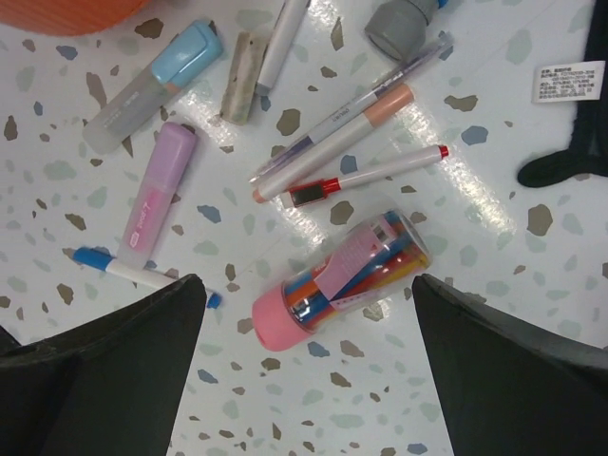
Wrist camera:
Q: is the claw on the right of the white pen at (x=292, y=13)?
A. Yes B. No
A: A
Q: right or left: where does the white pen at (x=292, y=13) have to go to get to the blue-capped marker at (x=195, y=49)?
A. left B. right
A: A
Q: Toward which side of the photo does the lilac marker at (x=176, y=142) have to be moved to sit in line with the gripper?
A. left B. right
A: B
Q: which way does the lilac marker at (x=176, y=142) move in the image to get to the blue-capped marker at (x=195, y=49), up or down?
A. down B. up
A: B
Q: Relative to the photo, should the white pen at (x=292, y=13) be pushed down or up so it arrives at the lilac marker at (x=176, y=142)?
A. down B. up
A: A
